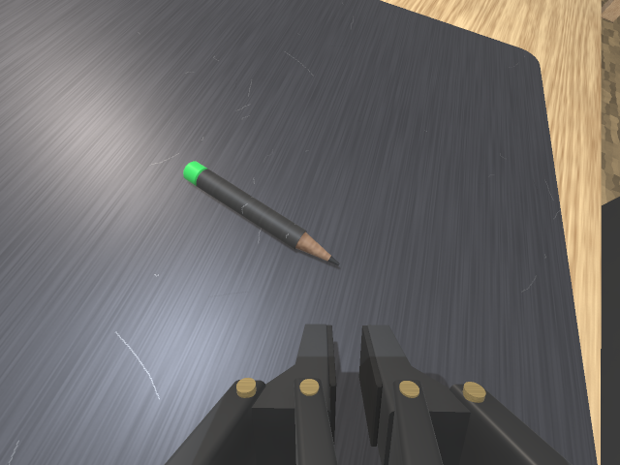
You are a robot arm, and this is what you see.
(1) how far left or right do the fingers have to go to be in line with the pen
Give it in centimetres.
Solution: left by 3.9
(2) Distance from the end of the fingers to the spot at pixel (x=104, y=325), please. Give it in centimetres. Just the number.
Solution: 9.3
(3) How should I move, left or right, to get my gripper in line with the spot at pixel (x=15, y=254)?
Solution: left
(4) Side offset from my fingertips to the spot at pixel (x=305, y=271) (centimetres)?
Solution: left by 1.5
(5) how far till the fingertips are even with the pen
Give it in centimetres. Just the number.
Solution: 4.8
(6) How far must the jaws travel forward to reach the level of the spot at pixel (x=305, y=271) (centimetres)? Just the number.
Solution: 4.1
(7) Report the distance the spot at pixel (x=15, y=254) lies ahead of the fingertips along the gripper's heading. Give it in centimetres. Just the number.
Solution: 2.5
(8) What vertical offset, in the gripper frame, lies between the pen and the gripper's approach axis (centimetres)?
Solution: up by 3.7
